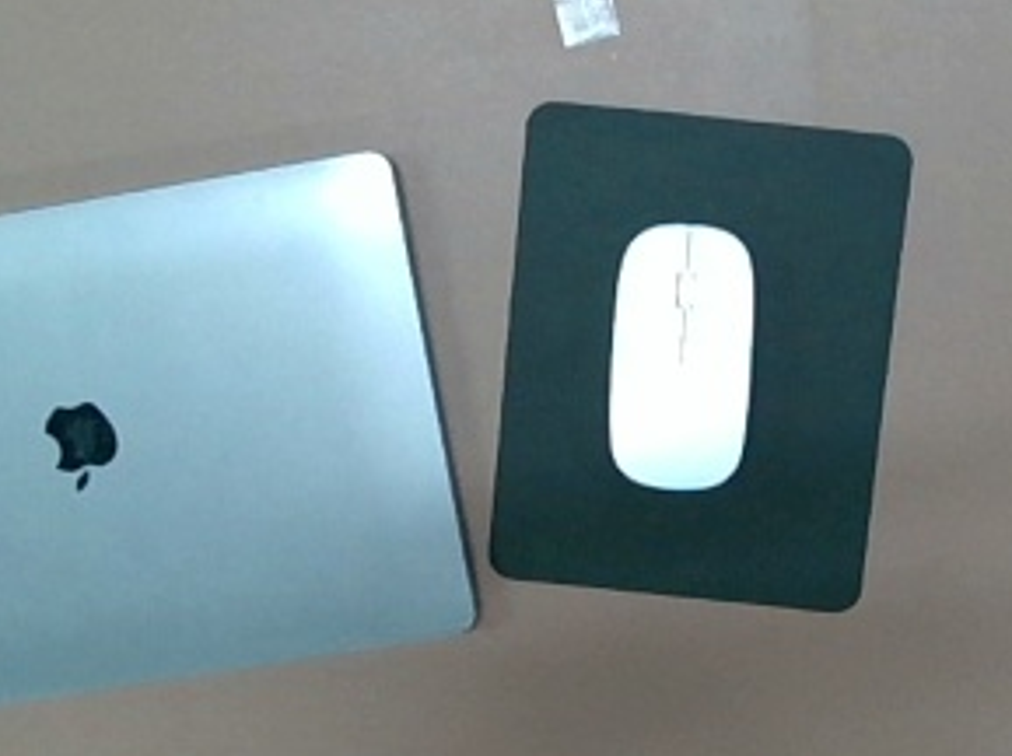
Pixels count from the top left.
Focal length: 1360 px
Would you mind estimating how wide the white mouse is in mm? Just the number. 58
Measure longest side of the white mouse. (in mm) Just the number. 113
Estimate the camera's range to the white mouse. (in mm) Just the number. 584
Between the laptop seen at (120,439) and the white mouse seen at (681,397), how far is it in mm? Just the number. 240
